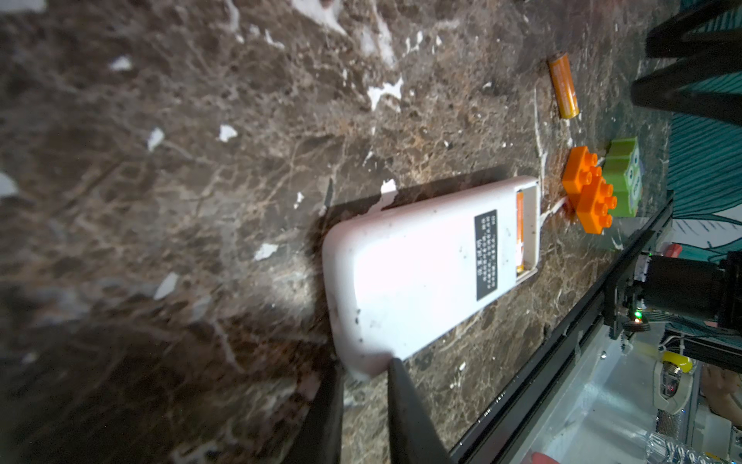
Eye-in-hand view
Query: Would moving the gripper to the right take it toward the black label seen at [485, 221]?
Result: yep
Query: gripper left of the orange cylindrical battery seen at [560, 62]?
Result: yep
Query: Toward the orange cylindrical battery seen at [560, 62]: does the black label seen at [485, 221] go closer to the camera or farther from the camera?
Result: farther
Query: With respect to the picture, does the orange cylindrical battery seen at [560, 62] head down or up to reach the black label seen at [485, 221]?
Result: down
